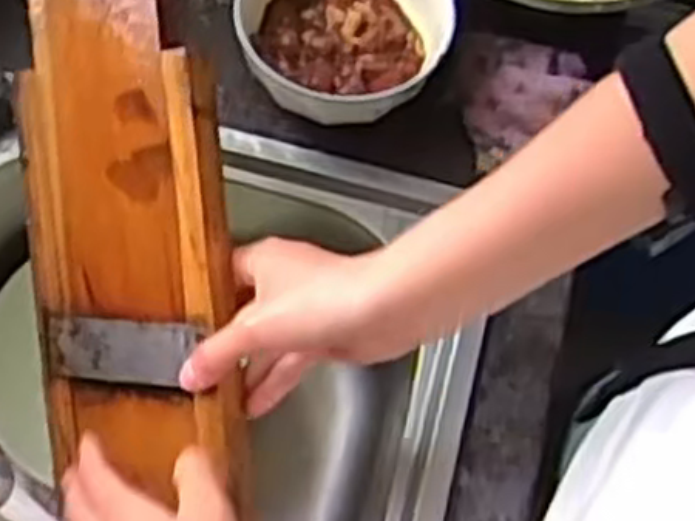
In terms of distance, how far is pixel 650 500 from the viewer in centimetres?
52.7

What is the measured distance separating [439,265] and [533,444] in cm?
23.7

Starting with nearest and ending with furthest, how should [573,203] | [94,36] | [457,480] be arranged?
[573,203], [94,36], [457,480]

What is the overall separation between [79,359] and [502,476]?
0.262 meters

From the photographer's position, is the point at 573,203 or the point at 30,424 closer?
the point at 573,203

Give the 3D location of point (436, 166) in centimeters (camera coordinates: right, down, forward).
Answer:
(5.8, -6.3, 76.0)

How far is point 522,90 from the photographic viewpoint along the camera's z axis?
769mm

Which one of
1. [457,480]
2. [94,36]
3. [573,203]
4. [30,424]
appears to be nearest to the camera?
[573,203]

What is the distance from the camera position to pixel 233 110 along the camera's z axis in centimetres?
76.5

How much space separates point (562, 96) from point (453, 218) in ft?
1.017

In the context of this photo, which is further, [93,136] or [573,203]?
[93,136]

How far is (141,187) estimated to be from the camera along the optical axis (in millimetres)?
567

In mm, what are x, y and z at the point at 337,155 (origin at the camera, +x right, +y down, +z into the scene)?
(-8, -70, 753)

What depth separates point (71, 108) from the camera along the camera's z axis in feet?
1.905

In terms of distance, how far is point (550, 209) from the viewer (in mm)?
477

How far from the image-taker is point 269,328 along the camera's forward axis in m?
0.528

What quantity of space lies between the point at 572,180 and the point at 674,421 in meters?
0.144

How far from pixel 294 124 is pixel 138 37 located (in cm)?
21.2

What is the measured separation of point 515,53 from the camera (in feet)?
2.570

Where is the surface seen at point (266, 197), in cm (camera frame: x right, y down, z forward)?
(-5.6, -4.3, 76.4)

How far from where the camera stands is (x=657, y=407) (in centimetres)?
57.1

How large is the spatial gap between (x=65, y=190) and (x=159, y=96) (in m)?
0.080
